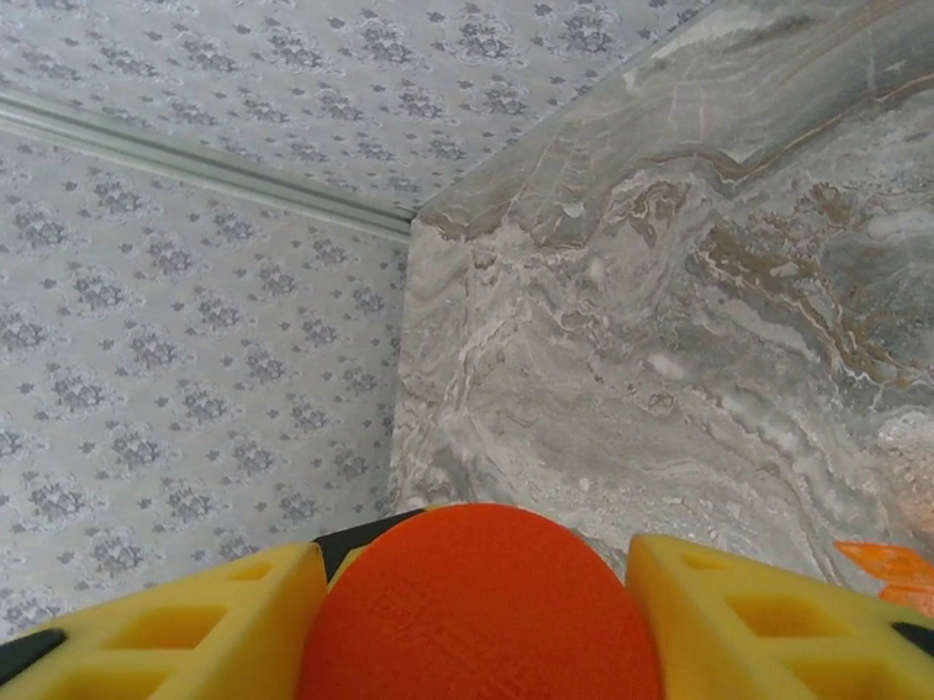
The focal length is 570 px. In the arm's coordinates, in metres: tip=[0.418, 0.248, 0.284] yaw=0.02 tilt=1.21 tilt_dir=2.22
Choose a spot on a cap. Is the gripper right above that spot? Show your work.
Cap: pixel (475, 605)
Going straight down, the gripper lands at: (475, 566)
Gap right in the picture ≈ 0.008 m
Gap up in the picture ≈ -0.005 m
Picture right, in the arm's axes = (cos(yaw), sin(yaw)) = (cos(0.02), sin(0.02)) = (1.000, 0.020)
Picture up, in the arm's axes = (-sin(yaw), cos(yaw)) = (-0.020, 1.000)
Move = gap right * picture right + gap up * picture up = 0.008 * (1.000, 0.020) + (-0.005) * (-0.020, 1.000) = (0.008, -0.005) m
New position = tip + move = (0.418, 0.248) + (0.008, -0.005) = (0.426, 0.243) m
Distance to move = sqrt(0.008^2 + (-0.005)^2) = 0.009 m
Lined up (within 0.02 m)? 0.009 < 0.02, so yes
